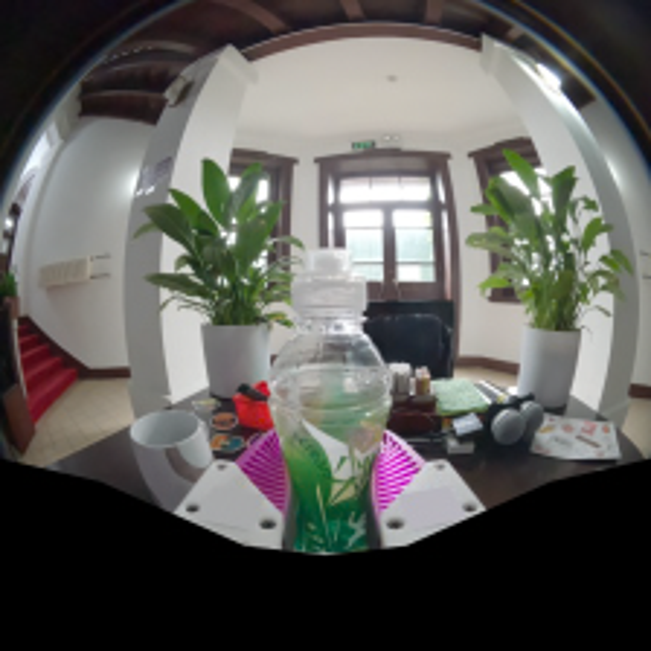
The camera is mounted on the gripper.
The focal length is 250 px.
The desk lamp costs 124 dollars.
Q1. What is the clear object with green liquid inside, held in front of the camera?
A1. A plastic bottle

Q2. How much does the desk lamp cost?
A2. The desk lamp costs 124 dollars.

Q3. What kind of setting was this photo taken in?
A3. It was taken indoors, in a white-walled room with a dark table and a beamed ceiling.

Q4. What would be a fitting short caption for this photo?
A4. Gripper holding a drink at a cluttered table

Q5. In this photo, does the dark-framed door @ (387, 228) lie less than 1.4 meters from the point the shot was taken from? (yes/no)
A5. no

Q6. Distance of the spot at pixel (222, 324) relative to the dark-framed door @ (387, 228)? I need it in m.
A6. 3.339

